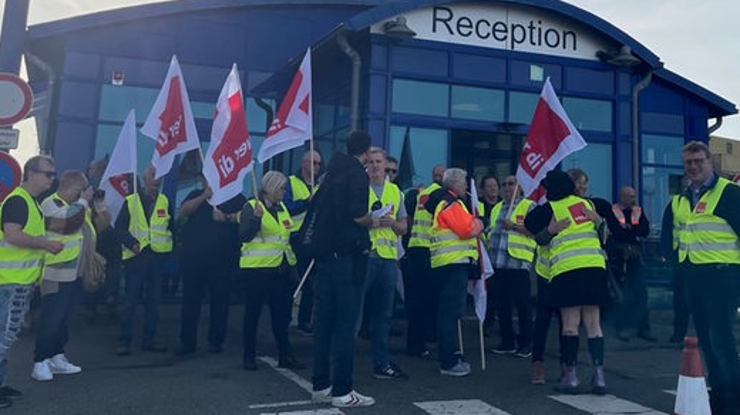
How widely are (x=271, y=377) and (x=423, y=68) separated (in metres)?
7.83

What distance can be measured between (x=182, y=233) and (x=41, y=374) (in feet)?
6.60

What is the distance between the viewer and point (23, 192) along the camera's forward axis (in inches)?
215

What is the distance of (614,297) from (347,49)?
753cm

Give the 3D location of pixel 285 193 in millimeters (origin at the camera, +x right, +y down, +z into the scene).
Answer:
(-987, -163, 7978)

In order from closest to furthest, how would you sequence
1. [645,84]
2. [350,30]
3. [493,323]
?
1. [493,323]
2. [350,30]
3. [645,84]

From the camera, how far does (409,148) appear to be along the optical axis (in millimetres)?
12456

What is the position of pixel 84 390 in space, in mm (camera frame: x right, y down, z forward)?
(-2310, 1484, 5653)

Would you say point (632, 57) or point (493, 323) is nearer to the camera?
point (493, 323)

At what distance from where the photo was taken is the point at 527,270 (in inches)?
298

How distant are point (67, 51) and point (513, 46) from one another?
8.78m

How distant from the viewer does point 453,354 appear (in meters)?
6.43

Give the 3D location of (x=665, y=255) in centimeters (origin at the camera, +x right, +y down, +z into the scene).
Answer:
(290, 47, 644)

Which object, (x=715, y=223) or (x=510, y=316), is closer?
(x=715, y=223)

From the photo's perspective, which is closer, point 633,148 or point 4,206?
point 4,206

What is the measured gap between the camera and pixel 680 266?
509 centimetres

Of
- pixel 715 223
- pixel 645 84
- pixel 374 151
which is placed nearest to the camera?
pixel 715 223

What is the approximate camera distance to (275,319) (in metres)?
6.86

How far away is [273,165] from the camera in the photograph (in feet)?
51.3

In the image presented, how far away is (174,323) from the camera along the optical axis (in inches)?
395

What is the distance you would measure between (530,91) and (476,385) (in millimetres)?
8757

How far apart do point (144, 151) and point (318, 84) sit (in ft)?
12.9

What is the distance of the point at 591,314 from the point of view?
223 inches
